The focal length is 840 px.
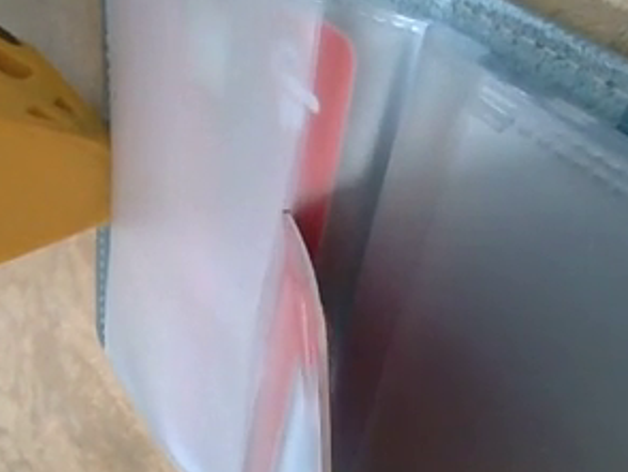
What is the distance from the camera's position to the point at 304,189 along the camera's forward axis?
11.1 cm

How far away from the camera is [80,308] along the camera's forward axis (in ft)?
0.667

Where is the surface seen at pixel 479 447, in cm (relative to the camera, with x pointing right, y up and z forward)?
(1.9, -2.5, 9.6)

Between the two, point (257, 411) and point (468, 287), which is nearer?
point (468, 287)

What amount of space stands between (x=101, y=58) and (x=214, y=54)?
5.5cm

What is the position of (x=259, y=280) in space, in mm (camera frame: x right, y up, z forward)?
(-8, -7, 121)

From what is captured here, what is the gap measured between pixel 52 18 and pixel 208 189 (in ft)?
0.244

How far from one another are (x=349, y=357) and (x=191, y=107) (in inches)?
1.72

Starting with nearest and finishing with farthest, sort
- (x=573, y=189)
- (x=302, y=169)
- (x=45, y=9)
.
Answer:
(x=573, y=189)
(x=302, y=169)
(x=45, y=9)

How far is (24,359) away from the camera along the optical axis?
9.80 inches

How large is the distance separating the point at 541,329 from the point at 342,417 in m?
0.040

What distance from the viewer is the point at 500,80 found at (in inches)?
3.39

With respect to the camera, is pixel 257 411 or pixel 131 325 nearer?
pixel 257 411

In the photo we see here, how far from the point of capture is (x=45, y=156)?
0.143m

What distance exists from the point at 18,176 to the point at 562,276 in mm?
95

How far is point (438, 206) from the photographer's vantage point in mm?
95

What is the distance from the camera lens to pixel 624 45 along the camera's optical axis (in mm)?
78

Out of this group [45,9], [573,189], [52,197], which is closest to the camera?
[573,189]

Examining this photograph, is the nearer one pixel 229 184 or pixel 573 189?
pixel 573 189

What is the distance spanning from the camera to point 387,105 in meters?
0.098

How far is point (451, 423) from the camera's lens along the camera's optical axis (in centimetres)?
9.9

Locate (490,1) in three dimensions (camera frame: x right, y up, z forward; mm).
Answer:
(18, 24, 89)
